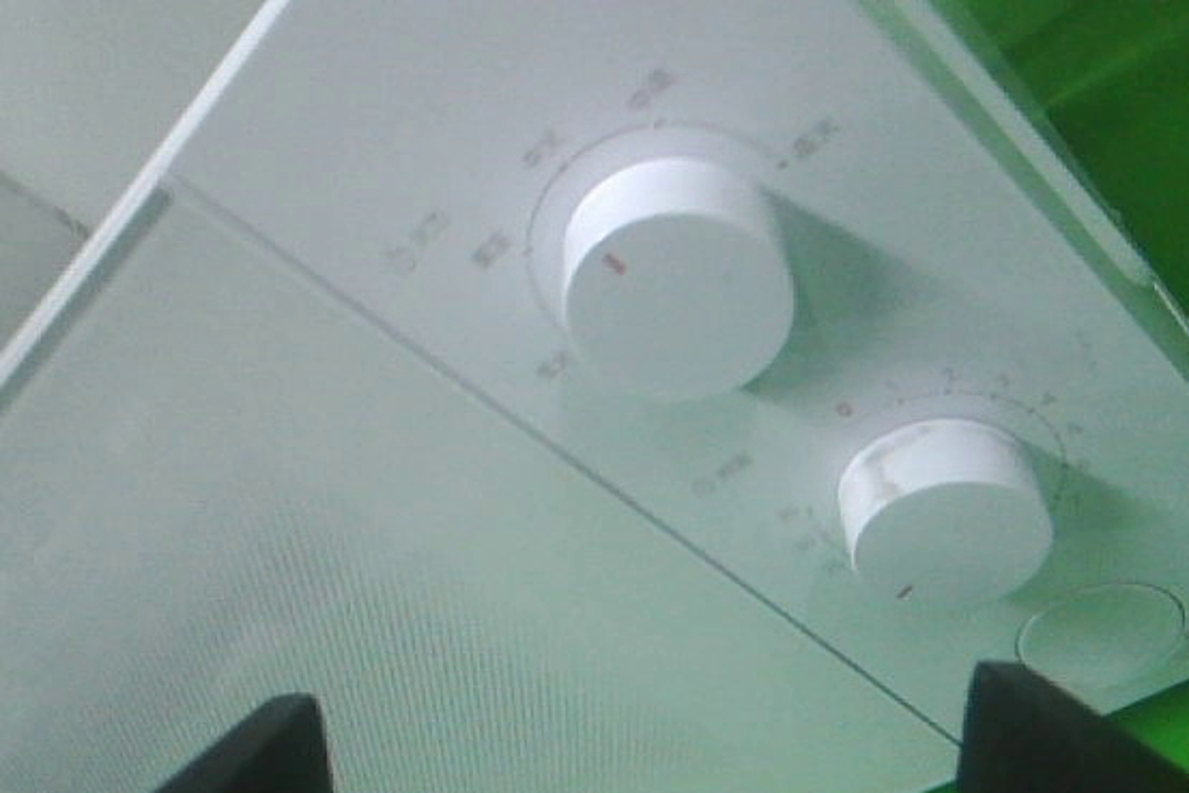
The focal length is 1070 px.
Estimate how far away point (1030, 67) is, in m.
0.466
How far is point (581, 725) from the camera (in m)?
0.278
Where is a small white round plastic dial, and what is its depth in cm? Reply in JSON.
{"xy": [678, 295], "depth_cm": 16.8}
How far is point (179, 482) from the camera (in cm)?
22.5
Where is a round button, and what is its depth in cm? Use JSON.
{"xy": [1104, 635], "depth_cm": 23.7}
